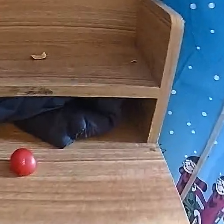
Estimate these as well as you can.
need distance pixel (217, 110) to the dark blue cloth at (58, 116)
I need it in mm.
227 mm

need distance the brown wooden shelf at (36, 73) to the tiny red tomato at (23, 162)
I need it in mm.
88 mm

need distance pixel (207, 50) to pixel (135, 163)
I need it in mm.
175 mm

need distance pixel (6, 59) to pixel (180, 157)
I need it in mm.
310 mm

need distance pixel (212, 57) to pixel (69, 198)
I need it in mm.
249 mm

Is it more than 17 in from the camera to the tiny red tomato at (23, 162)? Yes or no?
No

